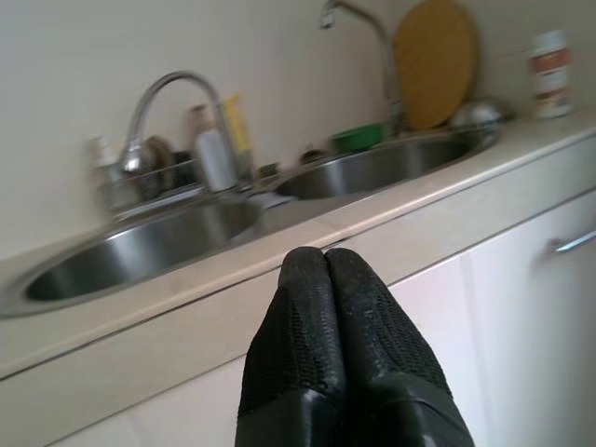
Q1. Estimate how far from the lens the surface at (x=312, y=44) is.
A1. Roughly 34.1 in

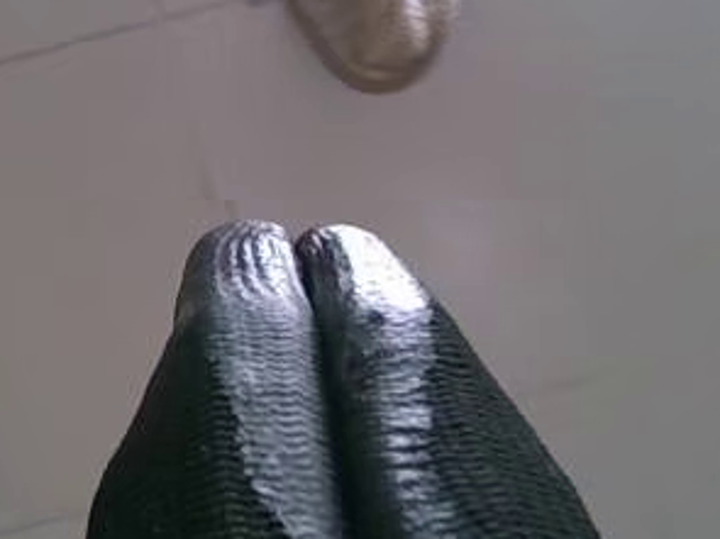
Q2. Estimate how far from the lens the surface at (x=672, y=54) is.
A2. Roughly 20.8 in

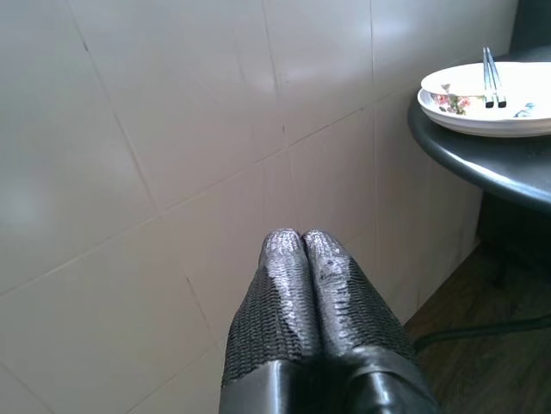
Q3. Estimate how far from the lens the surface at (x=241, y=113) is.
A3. Roughly 15.6 in

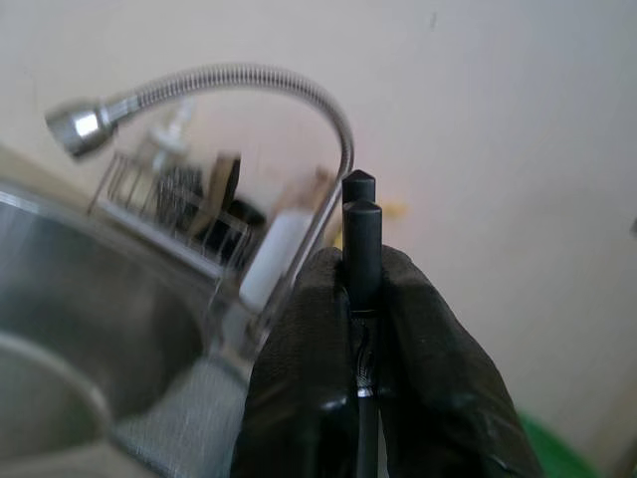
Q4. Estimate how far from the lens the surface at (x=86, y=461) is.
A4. Roughly 7.1 in

